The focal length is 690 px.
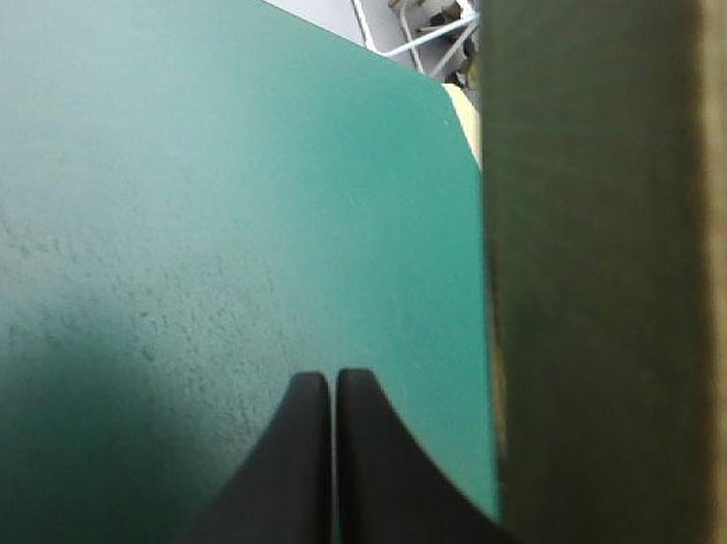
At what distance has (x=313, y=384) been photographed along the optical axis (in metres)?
0.110

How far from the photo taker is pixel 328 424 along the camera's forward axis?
10.3 centimetres

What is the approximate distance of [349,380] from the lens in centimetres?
11.3

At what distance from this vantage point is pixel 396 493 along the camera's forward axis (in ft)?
0.263

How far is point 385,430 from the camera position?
0.312 feet

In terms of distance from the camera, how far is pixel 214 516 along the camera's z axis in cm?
7.5
